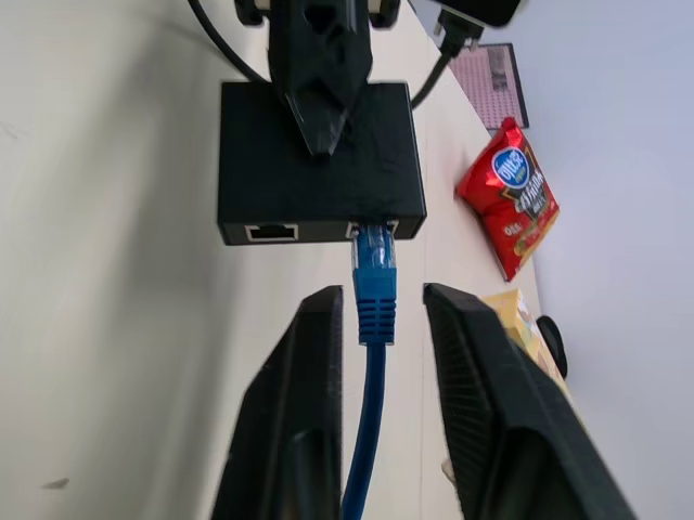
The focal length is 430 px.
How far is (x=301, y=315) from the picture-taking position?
3.15 inches

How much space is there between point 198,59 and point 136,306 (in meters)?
0.155

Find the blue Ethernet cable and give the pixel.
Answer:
(371,326)

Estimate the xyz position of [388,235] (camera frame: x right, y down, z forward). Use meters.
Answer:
(0.014, -0.007, 0.128)

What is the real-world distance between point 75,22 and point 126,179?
0.255 feet

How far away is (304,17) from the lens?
0.135 metres

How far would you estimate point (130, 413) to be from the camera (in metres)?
0.167

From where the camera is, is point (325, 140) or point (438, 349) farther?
point (325, 140)

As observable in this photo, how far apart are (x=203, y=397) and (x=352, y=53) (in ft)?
0.509

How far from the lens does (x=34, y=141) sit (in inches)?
6.56

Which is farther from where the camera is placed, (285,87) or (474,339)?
(285,87)

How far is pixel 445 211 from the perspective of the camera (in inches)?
19.30

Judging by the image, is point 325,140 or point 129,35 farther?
point 129,35

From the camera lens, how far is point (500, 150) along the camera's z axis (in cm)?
51.9

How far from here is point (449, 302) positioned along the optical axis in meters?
0.084

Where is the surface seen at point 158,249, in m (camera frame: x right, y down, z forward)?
(-0.084, -0.005, 0.195)

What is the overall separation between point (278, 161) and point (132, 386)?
0.368ft

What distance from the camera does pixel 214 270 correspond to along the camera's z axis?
0.708 feet
